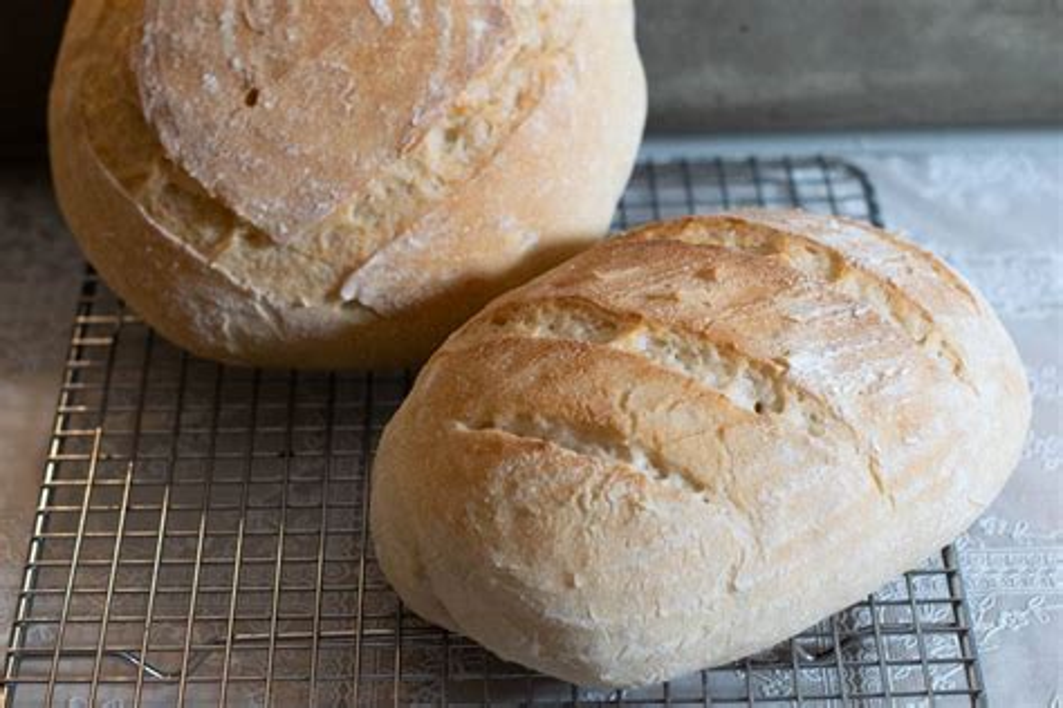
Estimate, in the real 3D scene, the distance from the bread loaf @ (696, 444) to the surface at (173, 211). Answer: Roughly 22.7 centimetres in a straight line.
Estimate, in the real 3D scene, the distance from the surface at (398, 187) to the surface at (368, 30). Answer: Roughly 6.0 centimetres in a straight line.
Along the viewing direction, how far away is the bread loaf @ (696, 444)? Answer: About 70.7 centimetres from the camera.
